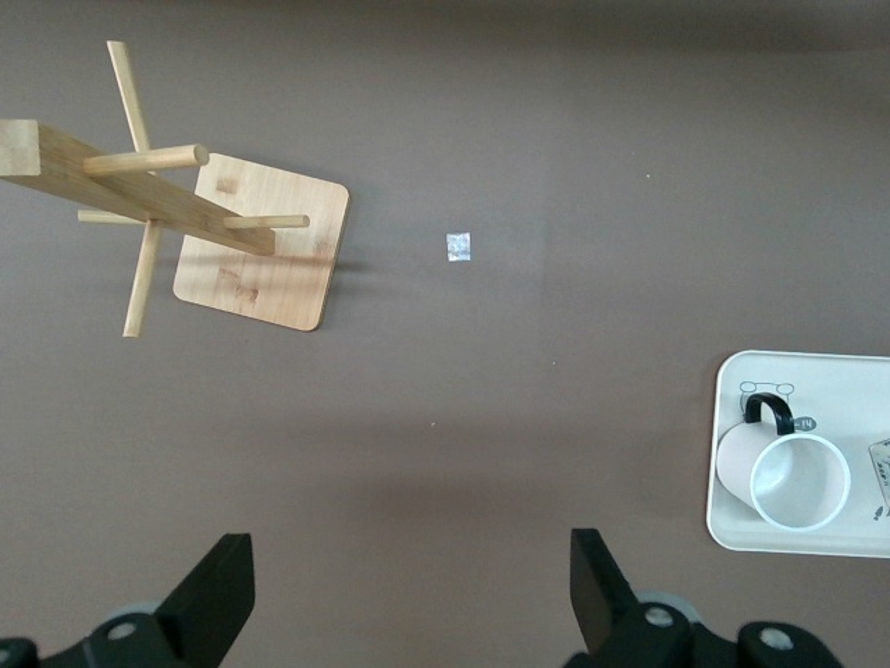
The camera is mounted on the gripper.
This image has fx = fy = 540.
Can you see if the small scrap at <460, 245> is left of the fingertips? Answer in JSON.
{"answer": false}
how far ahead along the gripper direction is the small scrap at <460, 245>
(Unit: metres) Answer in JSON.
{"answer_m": 0.425}
